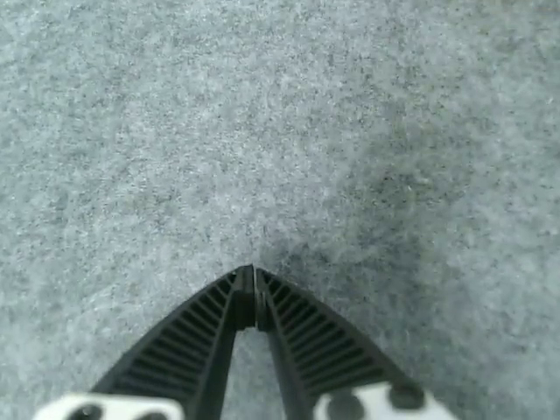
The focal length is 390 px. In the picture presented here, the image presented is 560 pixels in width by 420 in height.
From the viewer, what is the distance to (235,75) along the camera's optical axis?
18.6 cm

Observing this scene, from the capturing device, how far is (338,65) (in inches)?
7.32

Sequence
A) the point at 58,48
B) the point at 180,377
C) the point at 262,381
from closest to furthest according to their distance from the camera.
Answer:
the point at 180,377 → the point at 262,381 → the point at 58,48

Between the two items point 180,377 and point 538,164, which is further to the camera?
point 538,164

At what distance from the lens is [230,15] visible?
19.6 centimetres

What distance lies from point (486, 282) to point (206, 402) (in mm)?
122

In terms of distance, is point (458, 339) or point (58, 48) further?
point (58, 48)

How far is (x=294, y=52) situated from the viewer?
18.9 centimetres

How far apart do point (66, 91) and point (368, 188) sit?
5.78 inches

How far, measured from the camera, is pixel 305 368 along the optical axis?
0.09 m

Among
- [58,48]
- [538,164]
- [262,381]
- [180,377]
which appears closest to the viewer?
[180,377]

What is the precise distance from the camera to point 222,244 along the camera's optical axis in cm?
16.3

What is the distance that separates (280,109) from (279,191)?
0.128ft

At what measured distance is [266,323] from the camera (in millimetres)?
118

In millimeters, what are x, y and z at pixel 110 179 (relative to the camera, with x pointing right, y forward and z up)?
(-73, 173, 13)

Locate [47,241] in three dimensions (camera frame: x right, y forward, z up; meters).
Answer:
(-0.096, 0.166, -0.013)

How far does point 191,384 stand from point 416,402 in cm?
4.5

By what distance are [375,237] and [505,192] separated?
0.06 meters

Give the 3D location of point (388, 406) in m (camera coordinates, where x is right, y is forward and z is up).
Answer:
(0.020, 0.072, -0.035)

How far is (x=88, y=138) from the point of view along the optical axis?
0.18 metres

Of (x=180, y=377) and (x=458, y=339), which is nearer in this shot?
(x=180, y=377)

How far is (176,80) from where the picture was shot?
186mm

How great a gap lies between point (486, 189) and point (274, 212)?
0.09 metres
